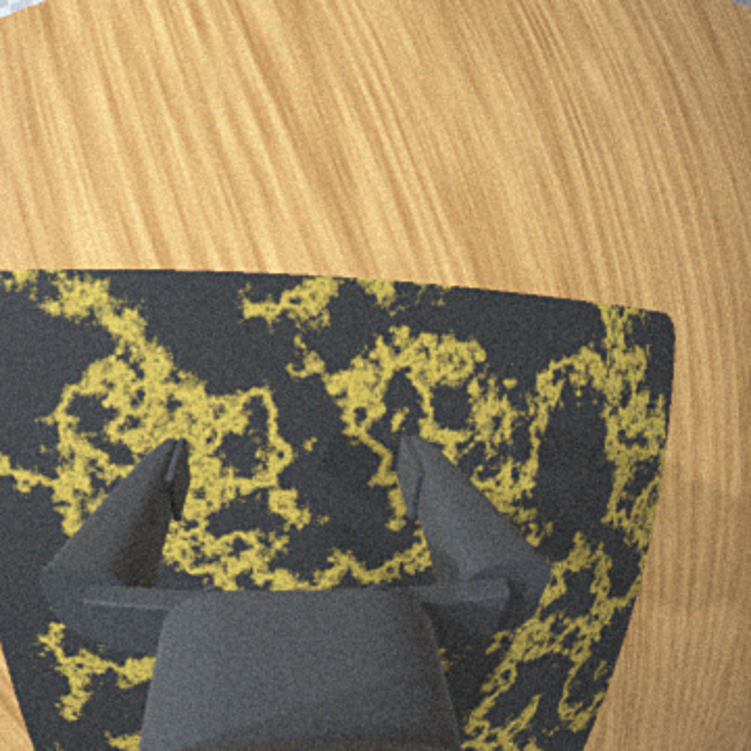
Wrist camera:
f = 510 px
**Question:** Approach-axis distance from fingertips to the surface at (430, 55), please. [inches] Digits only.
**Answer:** 5.4

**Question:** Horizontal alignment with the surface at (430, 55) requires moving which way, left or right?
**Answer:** right

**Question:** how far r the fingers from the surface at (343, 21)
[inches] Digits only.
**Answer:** 8.5

